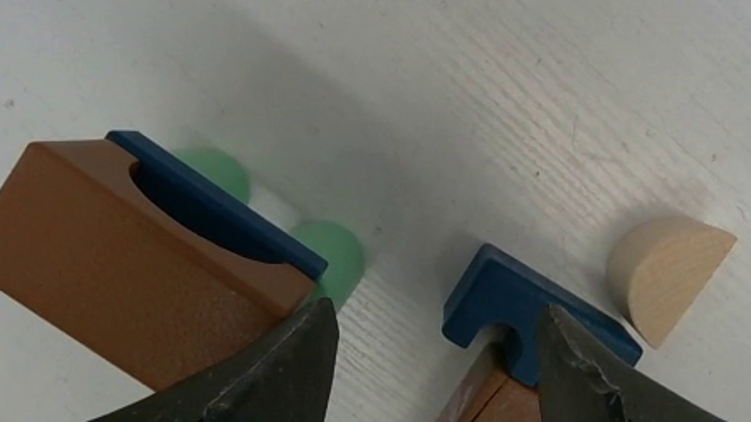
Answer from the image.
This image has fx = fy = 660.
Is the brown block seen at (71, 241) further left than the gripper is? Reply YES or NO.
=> YES
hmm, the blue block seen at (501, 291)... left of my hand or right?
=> right
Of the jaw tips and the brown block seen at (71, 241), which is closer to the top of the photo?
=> the brown block seen at (71, 241)
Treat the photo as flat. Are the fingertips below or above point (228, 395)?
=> above
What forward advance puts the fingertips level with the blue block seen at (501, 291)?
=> 3.8 centimetres
